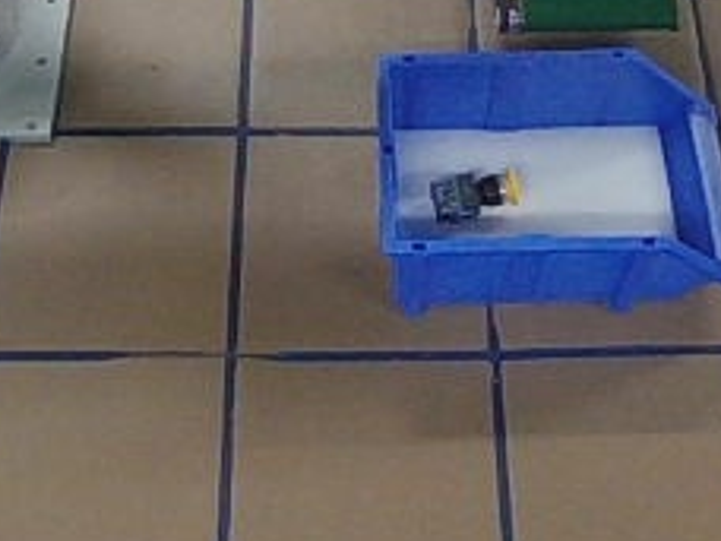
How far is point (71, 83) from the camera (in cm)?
121.0
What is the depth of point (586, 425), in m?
1.028
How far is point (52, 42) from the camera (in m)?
1.222
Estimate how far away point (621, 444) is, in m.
1.018
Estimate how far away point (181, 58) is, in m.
1.224
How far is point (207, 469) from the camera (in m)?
1.009
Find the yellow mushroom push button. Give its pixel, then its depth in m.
(456, 197), 1.081 m
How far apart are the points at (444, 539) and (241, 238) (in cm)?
33.7
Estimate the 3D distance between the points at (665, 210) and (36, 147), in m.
0.620
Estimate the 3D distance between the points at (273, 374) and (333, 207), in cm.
18.0
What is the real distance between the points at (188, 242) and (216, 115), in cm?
14.5
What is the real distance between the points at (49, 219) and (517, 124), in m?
0.465
